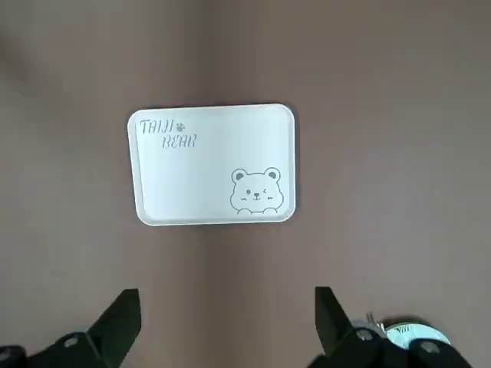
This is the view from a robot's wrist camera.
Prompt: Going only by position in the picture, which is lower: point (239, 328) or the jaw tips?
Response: Point (239, 328) is lower in the picture.

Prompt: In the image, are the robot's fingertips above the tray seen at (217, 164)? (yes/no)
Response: No.

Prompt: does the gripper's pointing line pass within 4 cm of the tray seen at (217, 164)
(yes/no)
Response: no

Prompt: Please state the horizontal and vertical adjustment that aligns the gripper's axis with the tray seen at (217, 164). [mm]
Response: Move the gripper 48 mm to the left and 46 mm up.

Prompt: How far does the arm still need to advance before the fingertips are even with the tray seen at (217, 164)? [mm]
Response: The tray seen at (217, 164): 416 mm.

